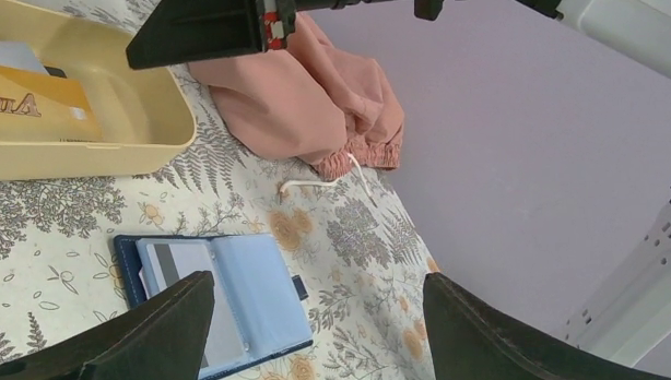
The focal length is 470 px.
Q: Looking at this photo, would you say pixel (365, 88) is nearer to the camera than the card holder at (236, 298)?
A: no
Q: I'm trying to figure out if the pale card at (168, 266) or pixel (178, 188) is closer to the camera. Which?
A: the pale card at (168, 266)
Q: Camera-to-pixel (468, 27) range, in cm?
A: 80 centimeters
